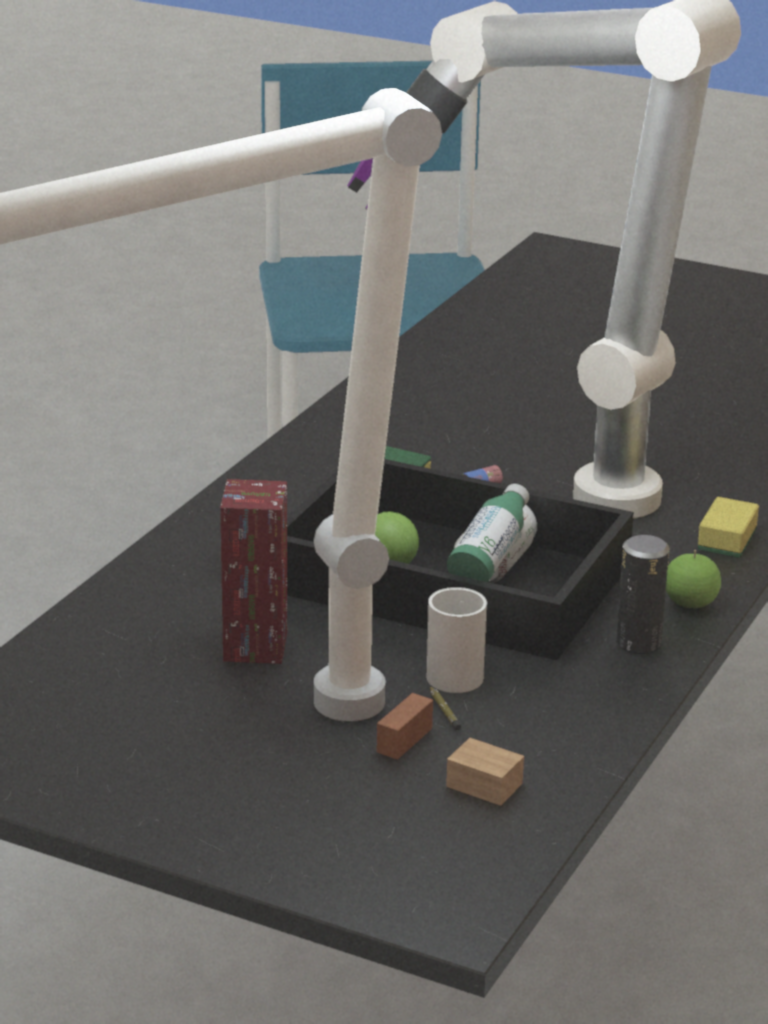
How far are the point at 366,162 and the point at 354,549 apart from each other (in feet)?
2.831

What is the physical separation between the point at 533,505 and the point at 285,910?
2.664ft

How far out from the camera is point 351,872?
7.511ft

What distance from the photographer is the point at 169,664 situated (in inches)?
103.97

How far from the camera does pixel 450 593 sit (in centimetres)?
260.7

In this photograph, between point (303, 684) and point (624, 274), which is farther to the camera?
point (624, 274)

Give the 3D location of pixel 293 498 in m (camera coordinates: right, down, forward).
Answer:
(-0.120, -0.018, 3.023)

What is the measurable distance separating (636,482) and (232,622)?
2.116 feet

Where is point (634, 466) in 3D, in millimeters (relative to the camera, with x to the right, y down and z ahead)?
(326, -59, 2975)

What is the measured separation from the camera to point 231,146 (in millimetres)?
2200

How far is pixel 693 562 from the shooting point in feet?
9.028

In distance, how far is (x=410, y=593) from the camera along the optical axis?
2.711 metres

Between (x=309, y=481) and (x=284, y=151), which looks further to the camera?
(x=309, y=481)

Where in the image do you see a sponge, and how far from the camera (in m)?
(728, 527), 2.890 m

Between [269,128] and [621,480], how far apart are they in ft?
5.342

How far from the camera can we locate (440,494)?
2.935 meters

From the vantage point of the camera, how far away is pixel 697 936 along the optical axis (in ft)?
10.999

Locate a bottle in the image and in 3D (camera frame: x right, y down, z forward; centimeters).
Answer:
[490, 535], at (12.6, 2.8, 270.7)

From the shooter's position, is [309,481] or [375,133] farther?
[309,481]
